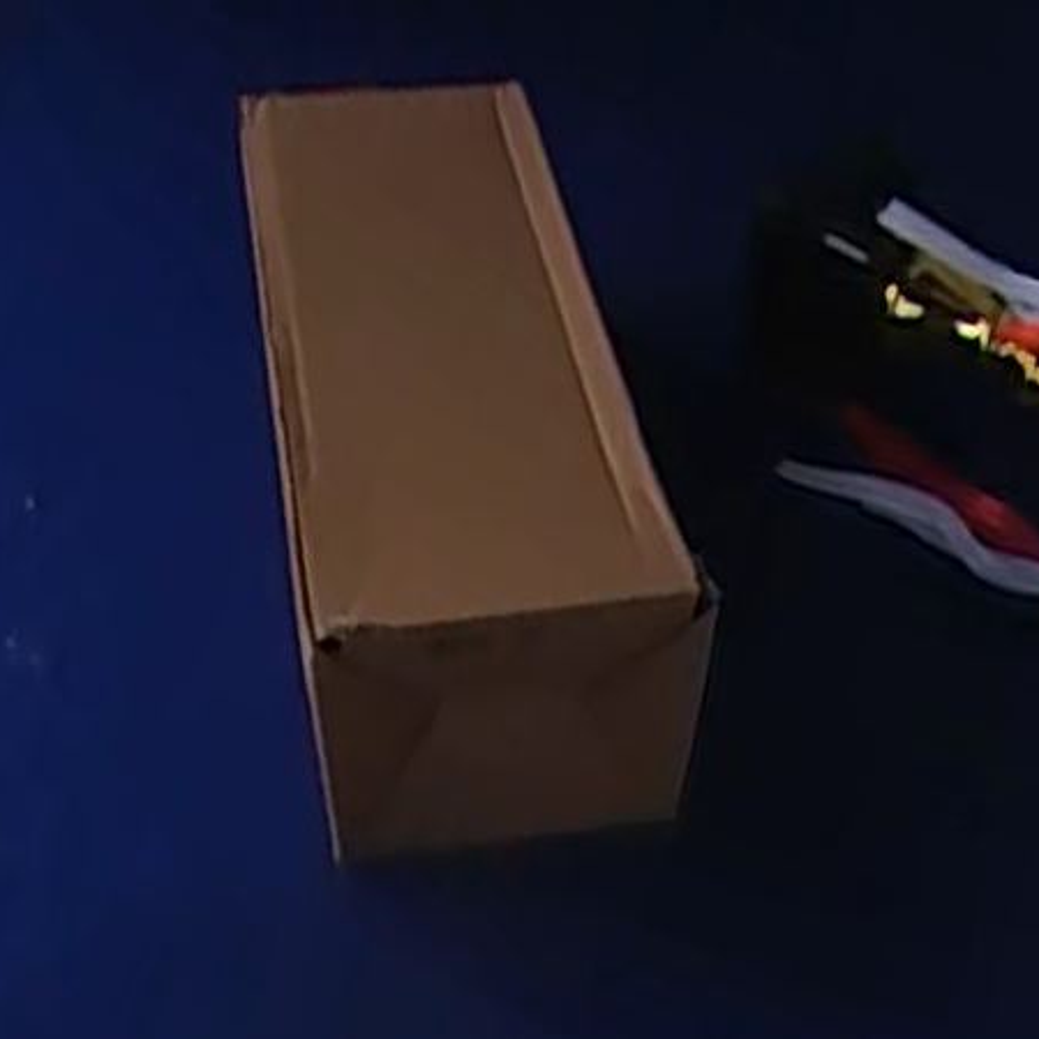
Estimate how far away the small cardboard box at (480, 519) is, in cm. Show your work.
Edges: (441, 87), (534, 838)
Real size ≈ 25.3 cm
Size in the image = sqrt((534 - 441)^2 + (838 - 87)^2) = 757 px
Focal length ≈ 1680 px
Distance from the camera = focal length * real size / size in the image = 1680 * 25.3 / 757 = 56.1 cm
